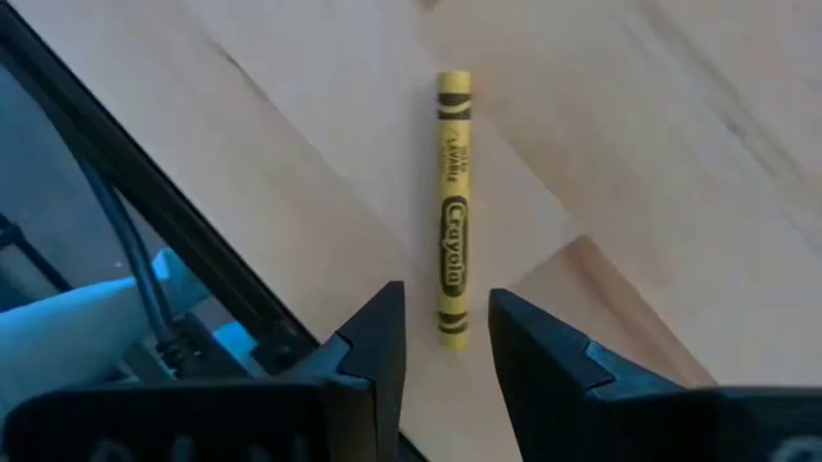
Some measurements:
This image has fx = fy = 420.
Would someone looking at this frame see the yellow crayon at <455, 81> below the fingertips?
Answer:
no
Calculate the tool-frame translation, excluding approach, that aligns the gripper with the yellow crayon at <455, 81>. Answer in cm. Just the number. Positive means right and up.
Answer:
-0.2, 5.4
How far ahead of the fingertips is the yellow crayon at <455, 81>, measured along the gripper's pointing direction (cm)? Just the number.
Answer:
1.4
